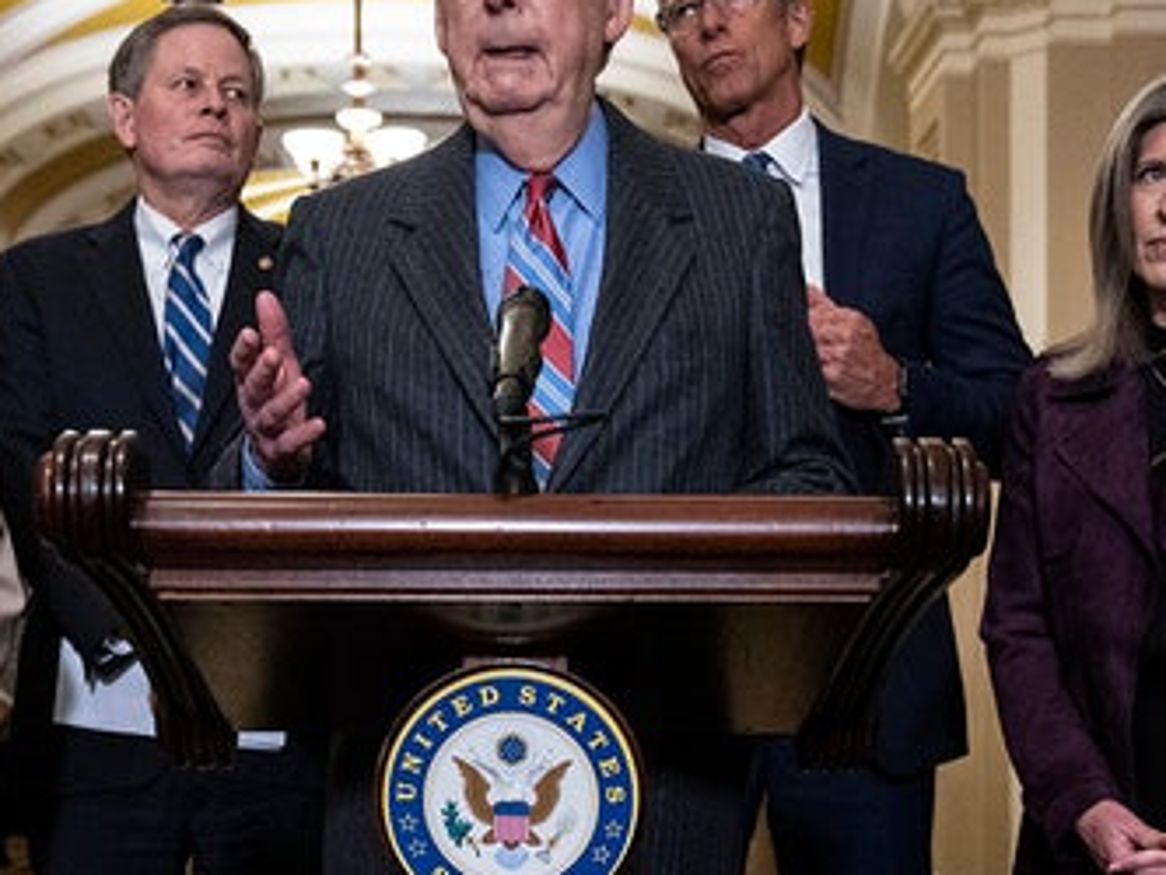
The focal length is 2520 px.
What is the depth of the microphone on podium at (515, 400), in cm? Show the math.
Edge pixels: (524, 285), (509, 494)
Physical size: about 13.4 cm
Size in pixels = sqrt((524 - 509)^2 + (494 - 285)^2) = 210 px
Distance = focal length * physical size / size in pixels = 2520 * 13.4 / 210 = 160.8 cm
